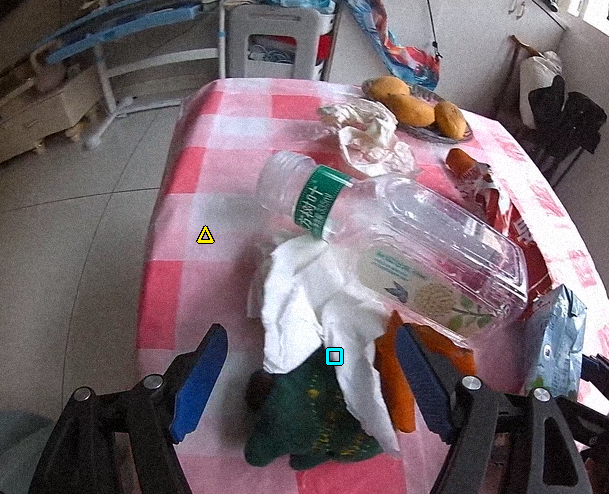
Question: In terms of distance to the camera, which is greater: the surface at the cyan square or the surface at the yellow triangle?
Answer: surface at the yellow triangle

